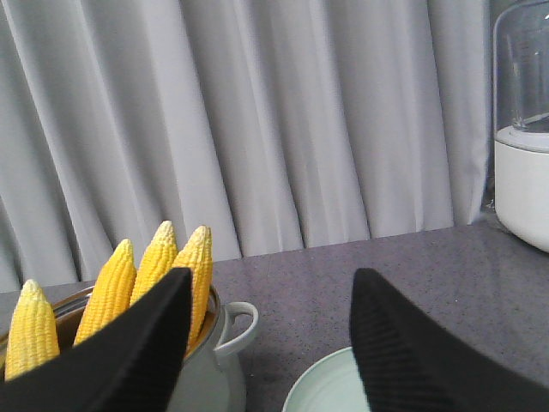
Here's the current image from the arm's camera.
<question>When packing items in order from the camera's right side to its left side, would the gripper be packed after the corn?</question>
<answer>no</answer>
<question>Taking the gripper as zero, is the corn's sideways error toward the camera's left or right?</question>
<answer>left</answer>
